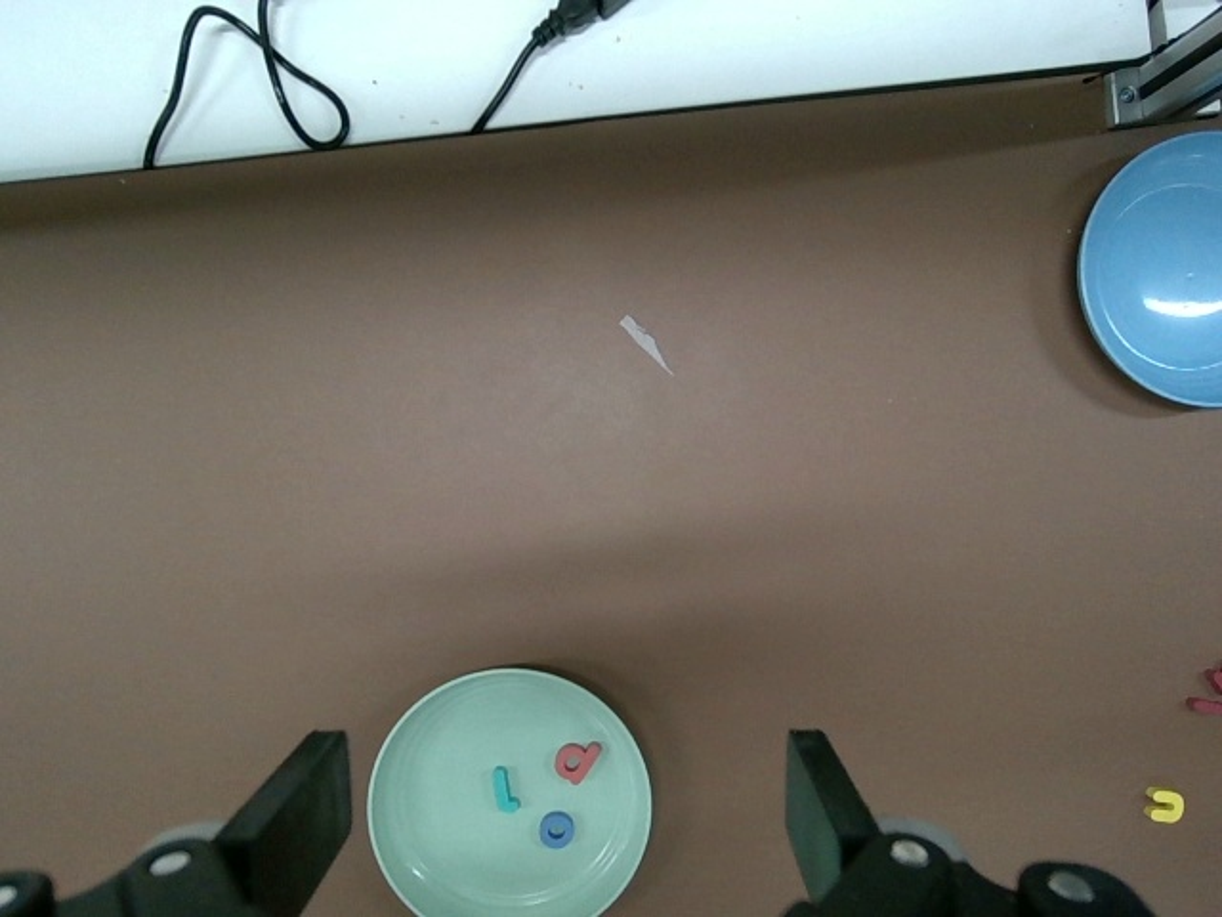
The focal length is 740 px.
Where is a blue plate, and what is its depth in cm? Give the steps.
Position in the image: (1152, 239)
Endpoints: (1150, 149), (1150, 388)
Size in the image = 388 - 149 = 239 px
Real size ≈ 17.5 cm
Depth = focal length · real size / size in the image = 740 · 17.5 / 239 = 54.2 cm
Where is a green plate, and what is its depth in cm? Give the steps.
Position in the image: (468, 784)
Endpoints: (369, 792), (650, 792)
Size in the image = 650 - 369 = 281 px
Real size ≈ 19.6 cm
Depth = focal length · real size / size in the image = 740 · 19.6 / 281 = 51.6 cm
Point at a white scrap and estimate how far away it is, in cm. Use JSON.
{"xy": [631, 325], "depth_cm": 54.1}
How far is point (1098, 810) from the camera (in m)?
0.55
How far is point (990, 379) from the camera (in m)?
0.55
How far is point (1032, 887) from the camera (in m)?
0.10
